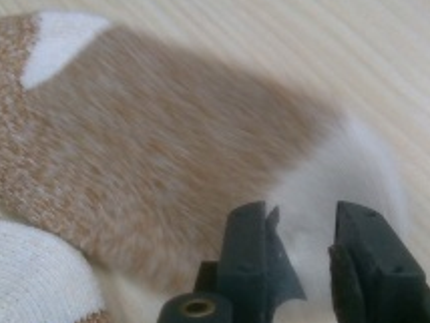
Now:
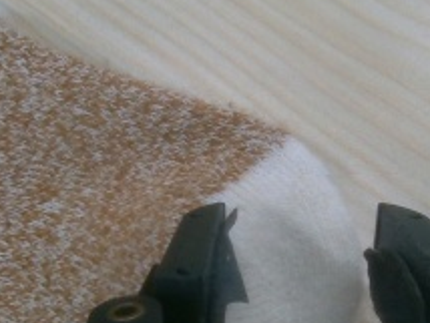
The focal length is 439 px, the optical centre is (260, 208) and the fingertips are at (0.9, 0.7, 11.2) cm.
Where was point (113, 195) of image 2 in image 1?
[202, 157]
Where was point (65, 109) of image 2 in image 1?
[172, 89]
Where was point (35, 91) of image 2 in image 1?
[154, 76]
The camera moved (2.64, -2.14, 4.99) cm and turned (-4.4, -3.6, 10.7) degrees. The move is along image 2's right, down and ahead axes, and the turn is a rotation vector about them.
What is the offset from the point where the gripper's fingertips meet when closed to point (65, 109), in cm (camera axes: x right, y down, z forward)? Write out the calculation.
In image 1: (172, 89)
Lens distortion: small
With the camera's turn undone = (172, 89) rotated by (4.4, 3.6, -10.7) degrees = (175, 70)
Disparity in x = 175 − 65 = 110 px
Pixels from centre = 175 − 260 = -85 px
Depth = (focal length × move right − pixels from centre × move ahead) / disparity = (439 × 2.64 − (-85) × 4.99) / 110 = (1158.96 − (-424.15)) / 110 = 1583.11 / 110 = 14.4 cm
Right of the camera = (x − centre x) × depth / focal length = (65 − 260) × 14.4 / 439 = -6.4 cm
Down from the camera = (y − centre y) × depth / focal length = (109 − 208) × 14.4 / 439 = -3.2 cm
Offset = (right, down, depth) − fingertips = (-6.4, -3.2, 14.4) − (0.9, 0.7, 11.2) = (-7.3, -3.9, 3.2) cm
If I closed now, would that point be between the fingertips? no
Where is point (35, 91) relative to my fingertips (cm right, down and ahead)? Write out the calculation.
In image 1: (154, 76)
Lens distortion: small
With the camera's turn undone = (154, 76) rotated by (4.4, 3.6, -10.7) degrees = (155, 61)
Disparity in x = 155 − 35 = 120 px
Pixels from centre = 155 − 260 = -105 px
Depth = (focal length × move right − pixels from centre × move ahead) / disparity = (439 × 2.64 − (-105) × 4.99) / 120 = (1158.96 − (-523.95)) / 120 = 1682.91 / 120 = 14.0 cm
Right of the camera = (x − centre x) × depth / focal length = (35 − 260) × 14.0 / 439 = -7.2 cm
Down from the camera = (y − centre y) × depth / focal length = (91 − 208) × 14.0 / 439 = -3.7 cm
Offset = (right, down, depth) − fingertips = (-7.2, -3.7, 14.0) − (0.9, 0.7, 11.2) = (-8.1, -4.4, 2.8) cm
If I closed now, would that point be between the fingertips? no
